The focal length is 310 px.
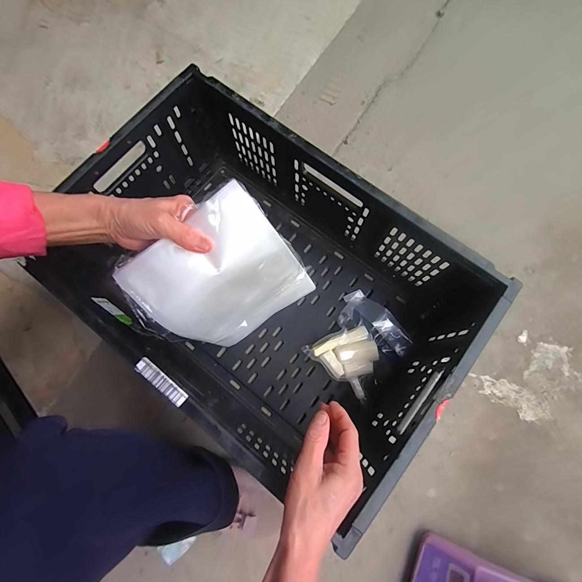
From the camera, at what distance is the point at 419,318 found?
2.055 ft

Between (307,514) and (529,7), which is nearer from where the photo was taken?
(307,514)

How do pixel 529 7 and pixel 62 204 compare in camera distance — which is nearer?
pixel 62 204

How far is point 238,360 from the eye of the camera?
605mm

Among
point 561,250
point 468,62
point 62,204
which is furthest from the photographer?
point 468,62

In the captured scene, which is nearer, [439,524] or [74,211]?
[74,211]

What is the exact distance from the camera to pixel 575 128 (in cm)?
71.7

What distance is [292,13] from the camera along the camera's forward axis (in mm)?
814

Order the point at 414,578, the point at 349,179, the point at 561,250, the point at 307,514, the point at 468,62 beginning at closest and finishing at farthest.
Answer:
the point at 307,514
the point at 349,179
the point at 414,578
the point at 561,250
the point at 468,62

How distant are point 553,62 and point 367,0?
1.609 ft

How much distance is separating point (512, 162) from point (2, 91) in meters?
1.21

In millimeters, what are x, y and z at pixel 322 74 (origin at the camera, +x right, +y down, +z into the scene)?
(78, -537, 780)

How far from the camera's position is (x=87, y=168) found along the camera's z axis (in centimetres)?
45.2

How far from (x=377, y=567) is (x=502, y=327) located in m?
0.50

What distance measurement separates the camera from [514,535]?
0.55m

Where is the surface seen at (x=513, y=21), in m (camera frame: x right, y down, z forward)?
(0.569, -0.691, 0.805)

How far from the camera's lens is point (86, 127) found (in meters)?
0.74

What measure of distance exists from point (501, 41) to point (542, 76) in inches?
5.45

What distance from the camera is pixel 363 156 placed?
71.7 centimetres

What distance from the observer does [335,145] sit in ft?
2.40

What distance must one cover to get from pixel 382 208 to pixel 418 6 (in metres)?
0.76

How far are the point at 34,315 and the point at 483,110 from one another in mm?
1072

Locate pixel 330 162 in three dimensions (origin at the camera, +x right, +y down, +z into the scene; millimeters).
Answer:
(57, -185, 455)
